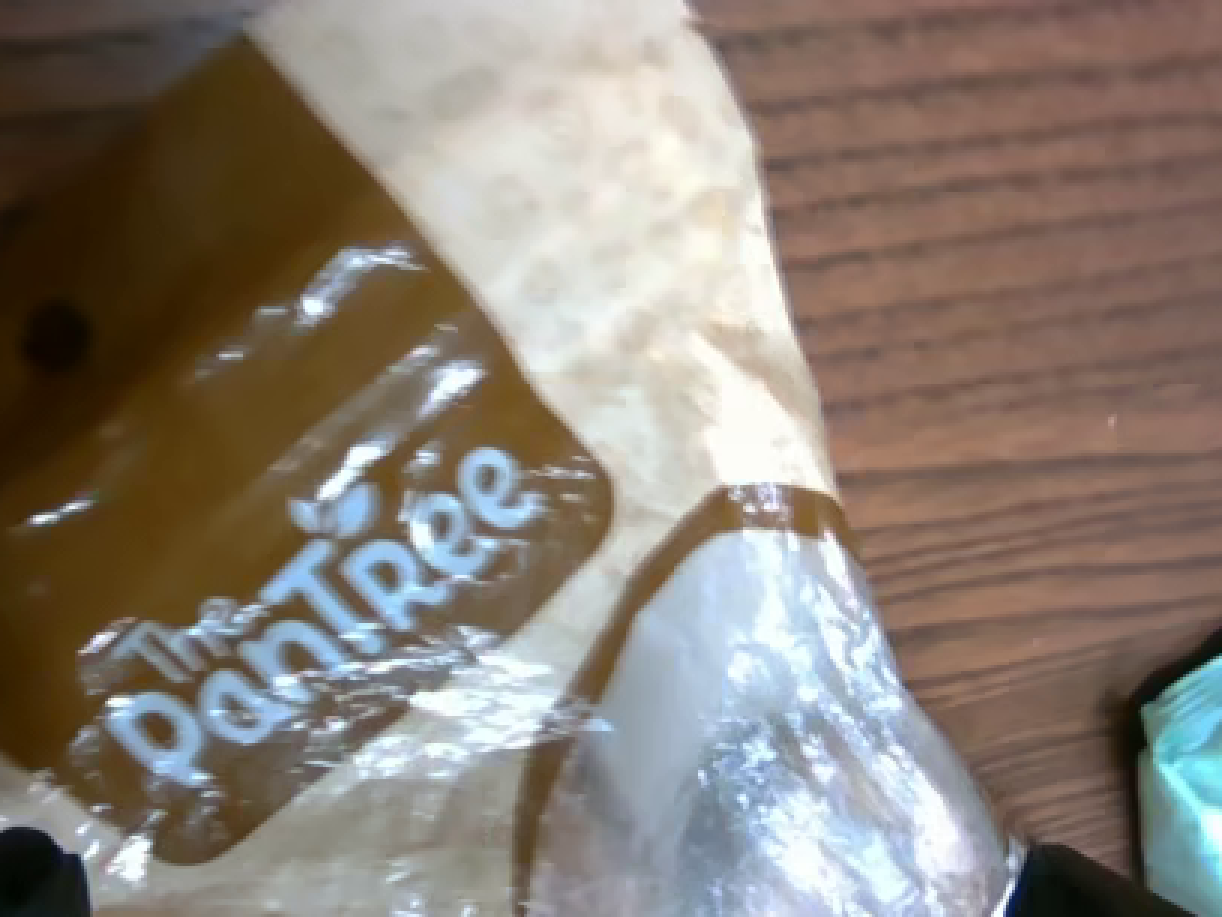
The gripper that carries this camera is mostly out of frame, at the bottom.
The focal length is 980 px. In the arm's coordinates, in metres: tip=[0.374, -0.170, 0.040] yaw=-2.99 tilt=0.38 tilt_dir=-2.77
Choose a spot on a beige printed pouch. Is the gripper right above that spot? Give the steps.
Beige printed pouch: at (286, 567)
Spot straight below the gripper: (417, 688)
Error right in the image ~ -0.016 m
Error up in the image ~ 0.021 m
Image right, in the arm's axes = (cos(yaw), sin(yaw)) = (cos(-2.99), sin(-2.99)) = (-0.989, -0.151)
Image up, in the arm's axes = (-sin(yaw), cos(yaw)) = (0.151, -0.989)
Move = error right * image right + error up * image up = -0.016 * (-0.989, -0.151) + 0.021 * (0.151, -0.989) = (0.019, -0.018) m
Target = tip + move = (0.374, -0.170) + (0.019, -0.018) = (0.393, -0.188) m
Length of the move = sqrt(0.019**2 + (-0.018)**2) = 0.026 m
Lined up (within 0.02 m)? 0.026 >= 0.02, so no
